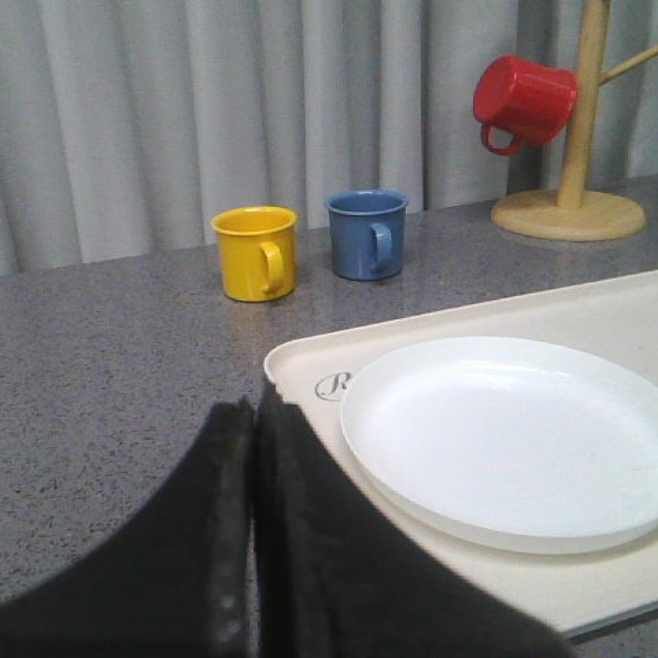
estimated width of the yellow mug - 3 inches.
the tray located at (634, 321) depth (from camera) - 20 inches.
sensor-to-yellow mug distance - 23 inches.
